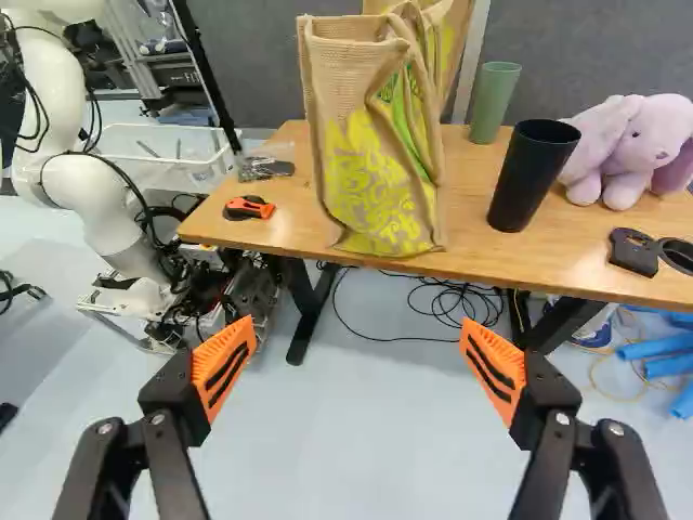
Which has the lower depth value, the spot at 615,380 or the counter at 476,247?
=> counter at 476,247
Report the depth value at the bag at 375,161. (in centimetres) Just the number.
=> 30.5
how far away is the spot at 604,67 from the counter at 476,247
(in centimetres) Just the number.
=> 66.5
How much farther off is the spot at 392,185 than the spot at 339,75? (in centimetres) Just the number.
=> 11.6
Estimate the camera's range to the spot at 607,69. (in centimetres) Just the number.
=> 63.1
